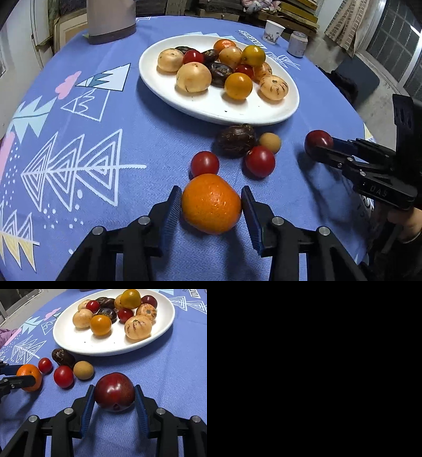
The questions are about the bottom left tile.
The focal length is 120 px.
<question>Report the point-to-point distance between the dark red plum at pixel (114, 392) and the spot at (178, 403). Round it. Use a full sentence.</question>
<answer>The distance separating the dark red plum at pixel (114, 392) and the spot at (178, 403) is roughly 0.08m.</answer>
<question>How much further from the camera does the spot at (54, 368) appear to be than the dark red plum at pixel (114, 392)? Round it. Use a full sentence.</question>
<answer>With the dark red plum at pixel (114, 392) set to zero depth, the spot at (54, 368) sits at 0.11m.</answer>
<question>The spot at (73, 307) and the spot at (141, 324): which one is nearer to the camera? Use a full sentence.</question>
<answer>In this photo, of the spot at (73, 307) and the spot at (141, 324), the one closer to the camera is the spot at (141, 324).</answer>
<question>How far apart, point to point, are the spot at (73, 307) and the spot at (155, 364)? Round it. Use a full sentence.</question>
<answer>Going straight from the spot at (73, 307) to the spot at (155, 364) covers 0.26m.</answer>
